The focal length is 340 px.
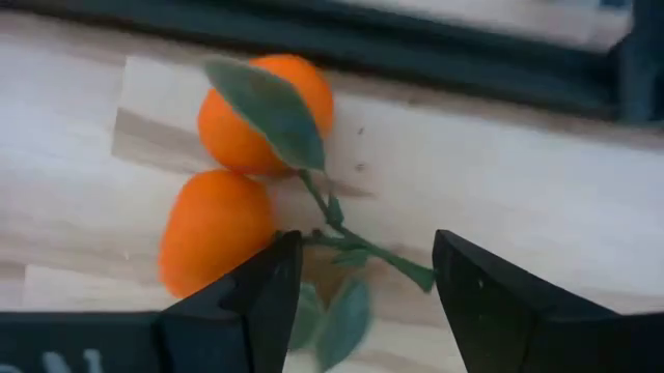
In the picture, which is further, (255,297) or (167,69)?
(167,69)

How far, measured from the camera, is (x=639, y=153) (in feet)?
0.455

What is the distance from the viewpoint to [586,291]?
0.459 feet

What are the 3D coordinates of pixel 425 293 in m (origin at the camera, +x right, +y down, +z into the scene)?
(0.037, 0.043, 0.138)

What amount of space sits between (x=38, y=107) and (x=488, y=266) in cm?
16.9

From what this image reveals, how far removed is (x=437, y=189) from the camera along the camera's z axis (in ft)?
0.447

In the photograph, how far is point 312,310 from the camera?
13.2 cm

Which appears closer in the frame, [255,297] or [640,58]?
[255,297]

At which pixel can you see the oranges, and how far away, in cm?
(244, 171), 11.9 cm

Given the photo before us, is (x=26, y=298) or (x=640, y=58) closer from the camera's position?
(x=640, y=58)

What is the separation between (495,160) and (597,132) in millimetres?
45

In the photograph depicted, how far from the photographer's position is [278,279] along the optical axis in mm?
76

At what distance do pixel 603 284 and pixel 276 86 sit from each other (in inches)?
6.05

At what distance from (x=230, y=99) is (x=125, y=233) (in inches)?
3.14

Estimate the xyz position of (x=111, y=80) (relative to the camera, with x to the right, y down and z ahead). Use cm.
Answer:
(-8.9, -4.3, 13.1)

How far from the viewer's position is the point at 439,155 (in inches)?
5.35

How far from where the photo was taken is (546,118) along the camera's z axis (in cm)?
13.7

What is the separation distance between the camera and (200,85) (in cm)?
13.2
